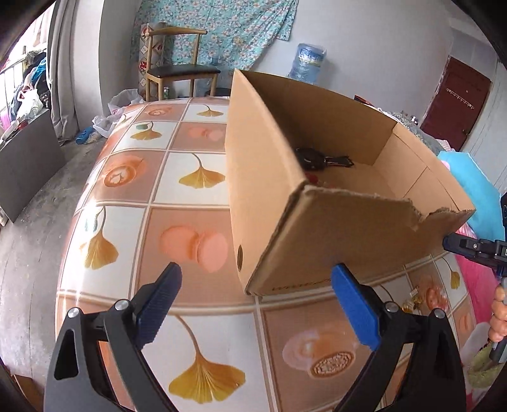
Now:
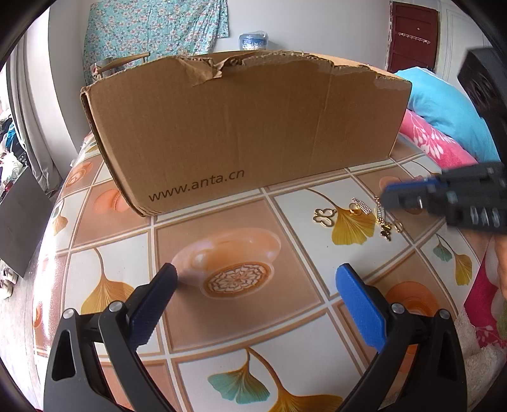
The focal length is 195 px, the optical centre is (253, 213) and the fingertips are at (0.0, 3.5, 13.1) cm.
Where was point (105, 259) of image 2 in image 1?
[198, 334]
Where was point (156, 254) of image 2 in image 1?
[266, 338]
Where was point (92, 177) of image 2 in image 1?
[147, 188]
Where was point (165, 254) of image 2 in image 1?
[275, 338]
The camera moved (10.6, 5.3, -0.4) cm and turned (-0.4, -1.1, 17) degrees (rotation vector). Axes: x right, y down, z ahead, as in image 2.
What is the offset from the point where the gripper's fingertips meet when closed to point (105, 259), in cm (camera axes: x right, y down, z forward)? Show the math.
Match in image 1: (198, 334)
Lens distortion: too large to triangulate
Depth by eye ≈ 11.6 cm
Right of the camera ≈ -11.5 cm
Down from the camera ≈ 3.6 cm
From the fingertips = (right, down, depth) - fingertips = (-11.5, 3.6, 11.6) - (0.0, 3.5, 13.1) = (-11.5, 0.1, -1.5) cm
Would closing now pinch that exact spot? no
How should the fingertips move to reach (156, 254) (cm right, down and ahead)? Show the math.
Match in image 1: (266, 338)
Lens distortion: too large to triangulate
Depth by eye ≈ 12.2 cm
Right of the camera ≈ -6.8 cm
Down from the camera ≈ 2.9 cm
From the fingertips = (right, down, depth) - fingertips = (-6.8, 2.9, 12.2) - (0.0, 3.5, 13.1) = (-6.8, -0.6, -0.9) cm
Would closing now pinch that exact spot? no
